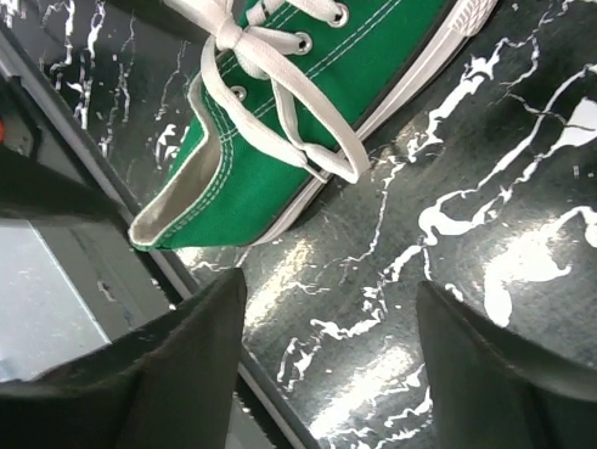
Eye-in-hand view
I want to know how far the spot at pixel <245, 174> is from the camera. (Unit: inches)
Around 9.2 in.
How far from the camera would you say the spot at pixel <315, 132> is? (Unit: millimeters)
Around 214 mm.
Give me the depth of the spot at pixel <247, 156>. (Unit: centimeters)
Around 22.7 cm.
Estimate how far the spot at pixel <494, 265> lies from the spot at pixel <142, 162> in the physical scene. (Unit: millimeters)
Around 270 mm.
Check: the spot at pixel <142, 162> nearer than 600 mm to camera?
Yes.
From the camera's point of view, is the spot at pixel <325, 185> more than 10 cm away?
Yes.
